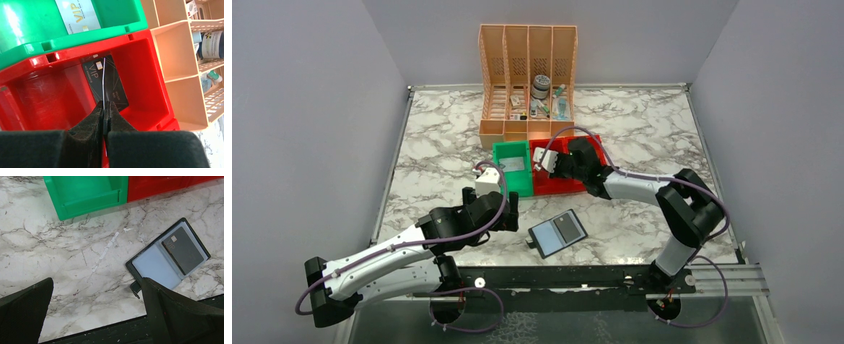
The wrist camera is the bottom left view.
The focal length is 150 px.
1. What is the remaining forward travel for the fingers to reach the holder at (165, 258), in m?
0.116 metres
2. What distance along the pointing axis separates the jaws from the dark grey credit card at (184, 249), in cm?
12.9 centimetres
